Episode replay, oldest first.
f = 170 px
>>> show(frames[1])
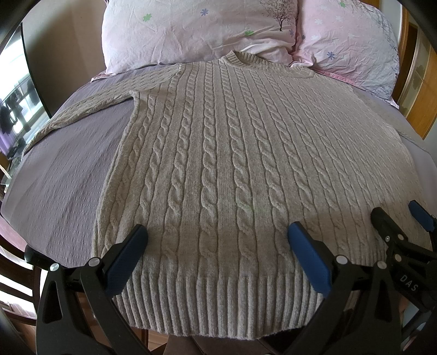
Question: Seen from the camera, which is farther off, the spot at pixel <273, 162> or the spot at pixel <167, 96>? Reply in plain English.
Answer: That would be the spot at pixel <167, 96>.

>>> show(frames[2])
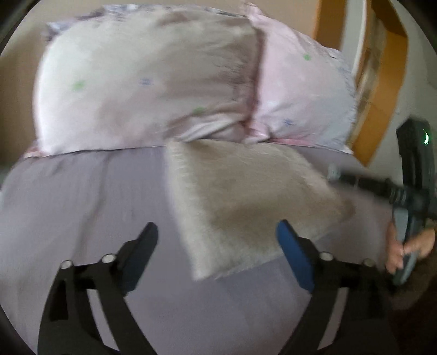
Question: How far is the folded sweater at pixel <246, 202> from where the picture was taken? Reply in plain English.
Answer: It's 16.6 cm away.

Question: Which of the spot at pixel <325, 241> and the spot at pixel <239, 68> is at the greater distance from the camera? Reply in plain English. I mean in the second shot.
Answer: I think the spot at pixel <239, 68>.

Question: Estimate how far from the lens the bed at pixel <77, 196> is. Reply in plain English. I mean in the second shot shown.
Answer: Depth: 17.3 cm.

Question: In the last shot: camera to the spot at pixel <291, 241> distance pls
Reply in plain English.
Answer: Looks like 8.7 cm.

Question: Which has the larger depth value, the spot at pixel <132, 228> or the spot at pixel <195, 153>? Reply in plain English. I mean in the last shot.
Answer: The spot at pixel <195, 153>, it's more distant.

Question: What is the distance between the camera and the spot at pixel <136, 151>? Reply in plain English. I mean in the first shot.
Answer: The camera is 14.7 cm from the spot at pixel <136, 151>.

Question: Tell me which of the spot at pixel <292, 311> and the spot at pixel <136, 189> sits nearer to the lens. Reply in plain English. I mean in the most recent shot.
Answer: The spot at pixel <292, 311>, I think.

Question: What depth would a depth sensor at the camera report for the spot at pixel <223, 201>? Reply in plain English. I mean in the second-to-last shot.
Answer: Looks like 11.9 cm.

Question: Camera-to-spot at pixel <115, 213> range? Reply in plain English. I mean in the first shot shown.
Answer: Somewhere near 11.2 cm.

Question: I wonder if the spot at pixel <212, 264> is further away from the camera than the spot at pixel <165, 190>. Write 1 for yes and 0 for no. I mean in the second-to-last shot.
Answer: 0

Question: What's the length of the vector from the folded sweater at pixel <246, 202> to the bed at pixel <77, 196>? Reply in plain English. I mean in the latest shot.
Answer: About 22.3 cm apart.

